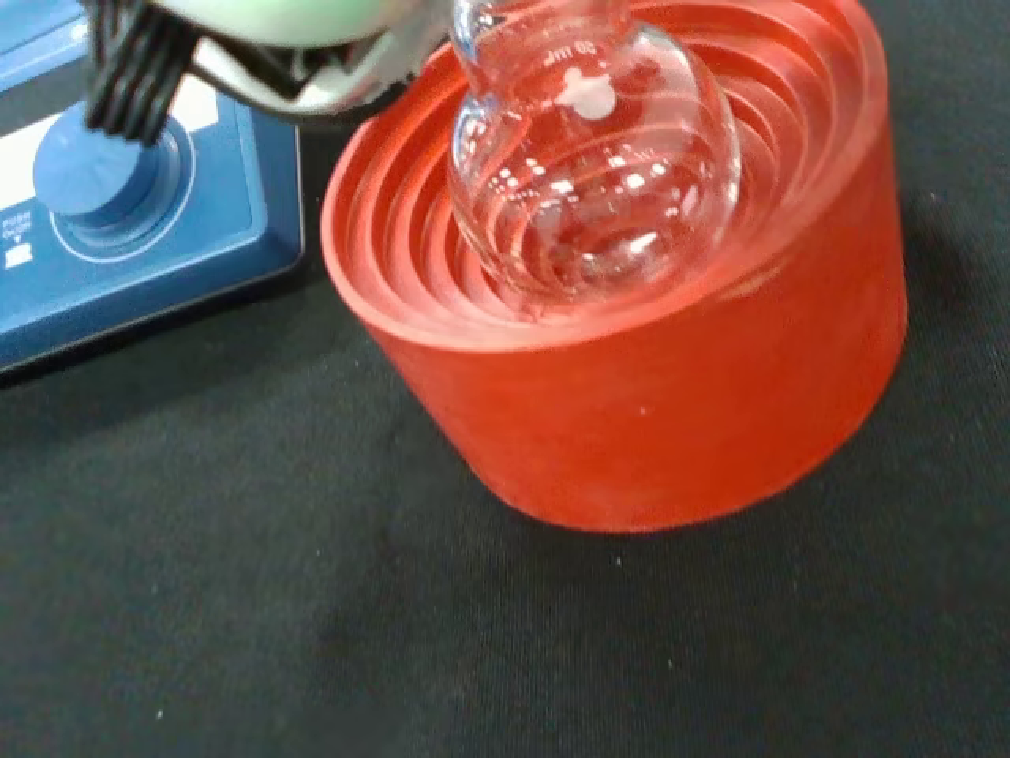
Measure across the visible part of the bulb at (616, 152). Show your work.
Physical size ≈ 4.8 cm
Opposite edges: (450, 152), (739, 152)
Size in the image = 739 − 450 = 289 px
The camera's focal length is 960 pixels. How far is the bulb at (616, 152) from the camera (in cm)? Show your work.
Distance from the camera = focal length × physical size / size in the image = 960 × 4.8 / 289 = 15.9 cm
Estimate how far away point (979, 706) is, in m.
0.130
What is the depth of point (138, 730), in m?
0.177
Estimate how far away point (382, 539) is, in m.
0.184
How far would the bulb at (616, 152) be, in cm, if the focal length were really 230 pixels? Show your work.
Distance from the camera = focal length × physical size / size in the image = 230 × 4.8 / 289 = 3.8 cm
